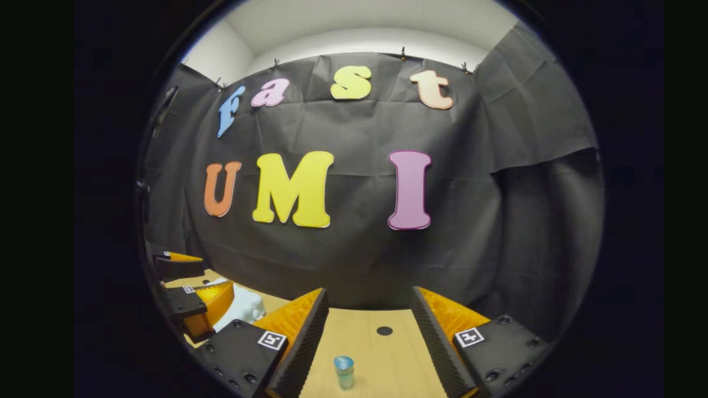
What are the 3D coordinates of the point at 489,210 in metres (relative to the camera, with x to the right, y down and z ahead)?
(0.553, 0.053, 0.646)

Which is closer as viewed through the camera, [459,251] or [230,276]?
[459,251]

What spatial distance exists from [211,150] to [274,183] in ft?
1.927

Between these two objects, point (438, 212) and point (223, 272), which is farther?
point (223, 272)

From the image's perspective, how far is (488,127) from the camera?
0.708 metres

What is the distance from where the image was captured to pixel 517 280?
0.498 meters

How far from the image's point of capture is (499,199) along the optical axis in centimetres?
65.2

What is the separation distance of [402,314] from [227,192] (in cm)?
98.2

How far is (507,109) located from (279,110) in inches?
42.88

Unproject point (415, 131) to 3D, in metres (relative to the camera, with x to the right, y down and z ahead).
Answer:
(0.242, -0.311, 0.700)

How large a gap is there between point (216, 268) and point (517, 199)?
1.480 metres

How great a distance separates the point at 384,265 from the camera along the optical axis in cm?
64.7

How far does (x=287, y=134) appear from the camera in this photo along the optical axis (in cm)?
76.6

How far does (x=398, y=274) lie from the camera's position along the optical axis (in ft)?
2.106

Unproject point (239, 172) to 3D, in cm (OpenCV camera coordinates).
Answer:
(-54.7, -14.3, 79.5)

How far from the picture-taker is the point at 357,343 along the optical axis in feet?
1.391

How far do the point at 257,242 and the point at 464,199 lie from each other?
0.860 m

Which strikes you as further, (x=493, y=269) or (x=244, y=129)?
(x=244, y=129)

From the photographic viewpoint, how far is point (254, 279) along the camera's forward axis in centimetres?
71.5

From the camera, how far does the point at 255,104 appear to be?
830 mm

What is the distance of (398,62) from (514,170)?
86.0 cm
